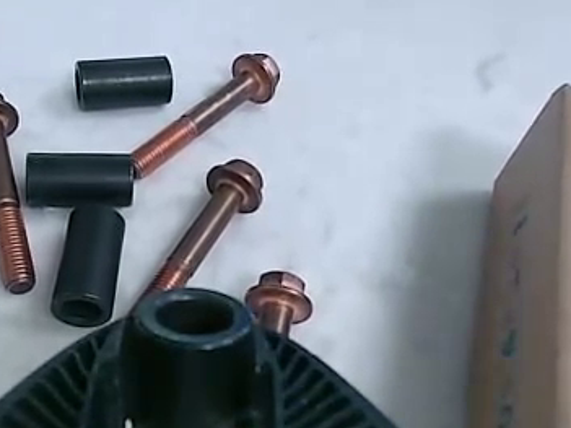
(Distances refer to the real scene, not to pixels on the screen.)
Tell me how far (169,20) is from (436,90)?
0.387ft

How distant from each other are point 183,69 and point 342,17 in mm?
87

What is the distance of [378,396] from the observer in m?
0.22

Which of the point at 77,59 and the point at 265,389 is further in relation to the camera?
the point at 77,59

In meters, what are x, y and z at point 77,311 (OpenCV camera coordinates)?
(-0.061, 0.029, 0.210)

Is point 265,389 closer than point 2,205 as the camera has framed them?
Yes

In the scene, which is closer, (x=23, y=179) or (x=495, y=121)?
(x=23, y=179)

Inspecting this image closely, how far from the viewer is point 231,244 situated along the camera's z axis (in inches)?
9.59

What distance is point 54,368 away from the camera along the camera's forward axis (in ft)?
0.38

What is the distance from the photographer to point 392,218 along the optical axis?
266mm

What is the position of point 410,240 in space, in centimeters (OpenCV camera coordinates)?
(4.3, 0.9, 26.1)

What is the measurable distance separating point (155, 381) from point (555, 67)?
28.5 centimetres

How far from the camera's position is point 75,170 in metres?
0.23

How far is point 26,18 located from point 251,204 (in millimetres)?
134

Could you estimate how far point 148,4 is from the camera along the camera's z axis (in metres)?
0.32

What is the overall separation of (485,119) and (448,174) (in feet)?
0.14

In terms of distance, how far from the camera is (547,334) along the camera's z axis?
188 mm

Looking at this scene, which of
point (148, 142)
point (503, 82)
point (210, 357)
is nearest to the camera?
point (210, 357)

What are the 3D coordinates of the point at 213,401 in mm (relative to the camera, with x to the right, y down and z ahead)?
(-12, 31, 122)

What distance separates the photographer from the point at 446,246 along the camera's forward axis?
0.861 ft

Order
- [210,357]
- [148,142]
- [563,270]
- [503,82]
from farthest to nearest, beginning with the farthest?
[503,82]
[148,142]
[563,270]
[210,357]

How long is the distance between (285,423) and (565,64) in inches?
11.56

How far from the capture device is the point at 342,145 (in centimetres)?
28.6
